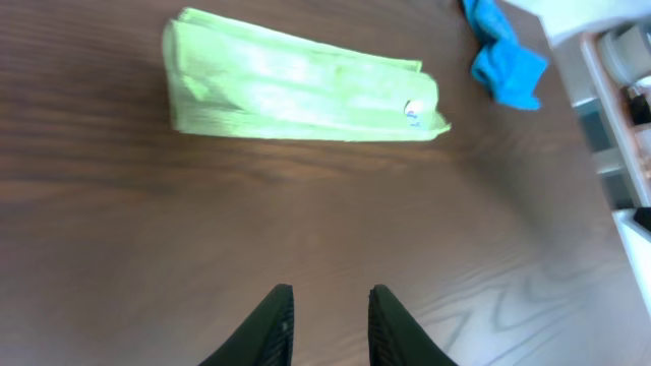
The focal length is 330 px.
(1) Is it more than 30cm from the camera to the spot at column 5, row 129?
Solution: Nope
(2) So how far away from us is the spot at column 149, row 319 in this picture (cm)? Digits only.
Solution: 21.1
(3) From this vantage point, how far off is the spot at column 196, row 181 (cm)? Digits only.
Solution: 25.0
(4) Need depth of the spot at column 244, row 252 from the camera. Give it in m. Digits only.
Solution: 0.257
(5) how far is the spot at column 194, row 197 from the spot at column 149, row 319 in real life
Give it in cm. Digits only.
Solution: 8.6
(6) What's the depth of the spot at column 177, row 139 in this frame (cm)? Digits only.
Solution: 25.0
